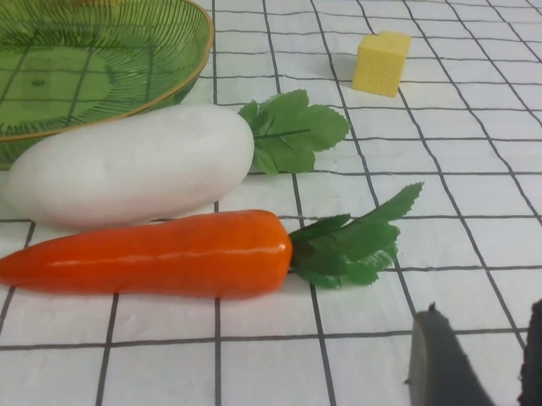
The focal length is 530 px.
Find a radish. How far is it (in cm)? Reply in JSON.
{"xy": [133, 164], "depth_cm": 26.9}
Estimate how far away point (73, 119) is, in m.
0.368
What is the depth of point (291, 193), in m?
0.331
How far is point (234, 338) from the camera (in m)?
0.254
